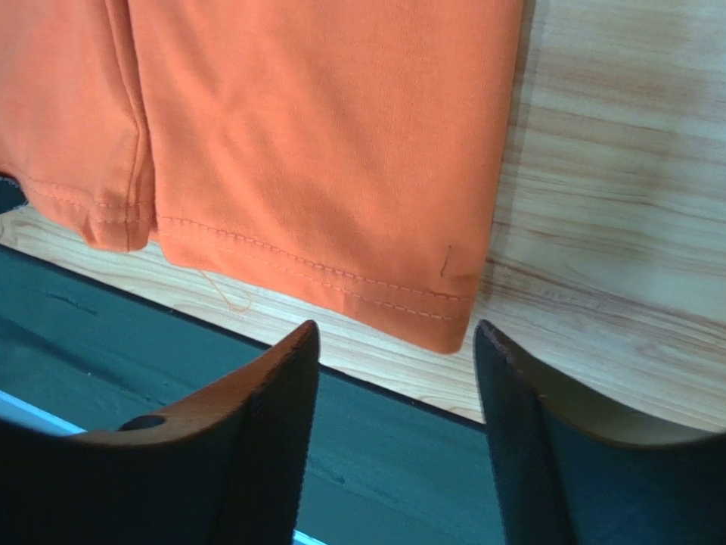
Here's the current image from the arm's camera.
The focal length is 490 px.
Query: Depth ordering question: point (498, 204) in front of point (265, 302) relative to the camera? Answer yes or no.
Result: yes
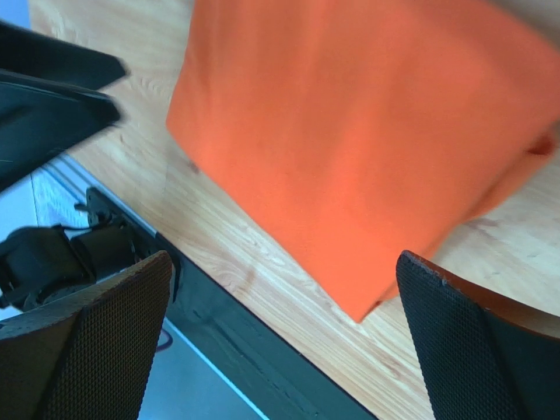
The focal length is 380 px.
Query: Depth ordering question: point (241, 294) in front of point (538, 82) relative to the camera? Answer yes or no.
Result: no
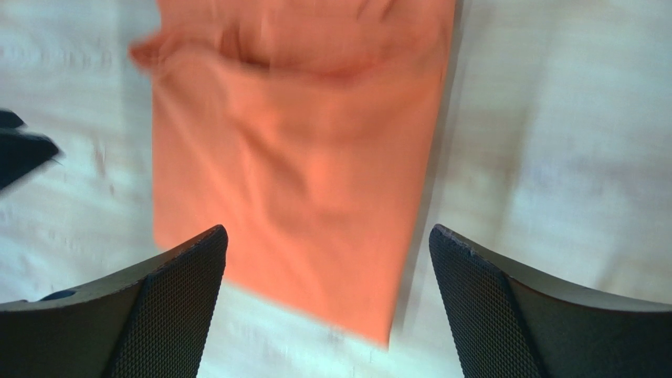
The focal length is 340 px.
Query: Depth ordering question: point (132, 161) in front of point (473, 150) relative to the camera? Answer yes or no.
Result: no
